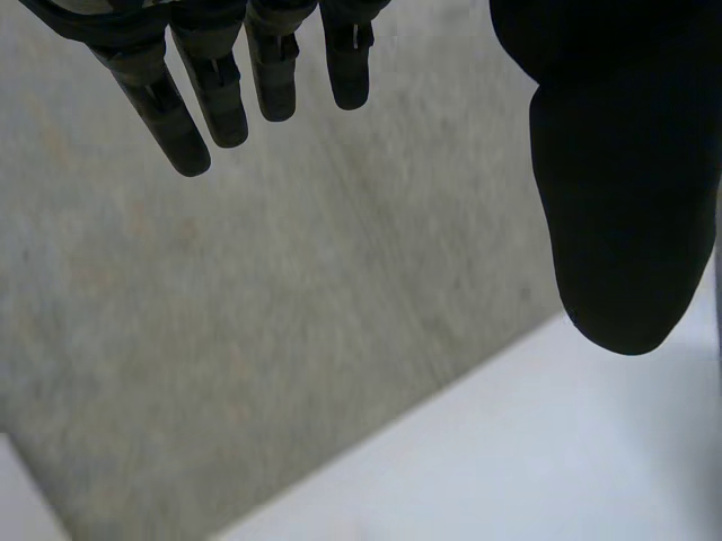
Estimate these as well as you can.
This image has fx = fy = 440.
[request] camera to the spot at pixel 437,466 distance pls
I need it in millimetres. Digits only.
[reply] 551
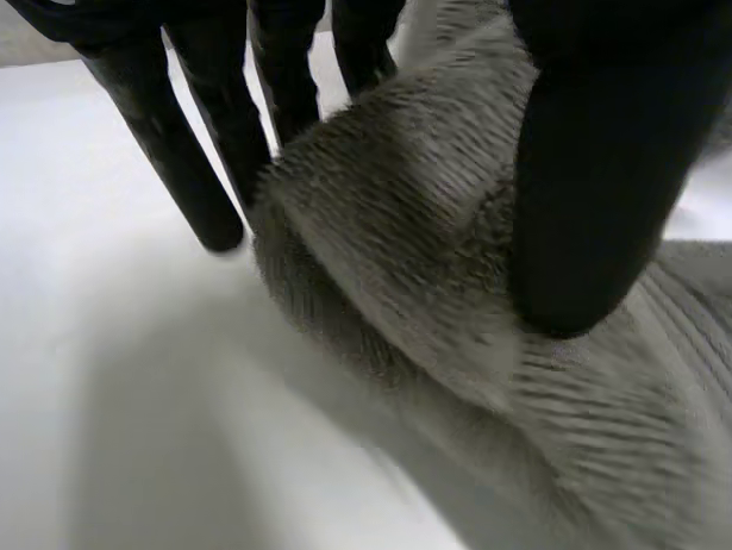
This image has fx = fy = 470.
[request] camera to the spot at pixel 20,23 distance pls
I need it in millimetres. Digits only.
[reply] 513
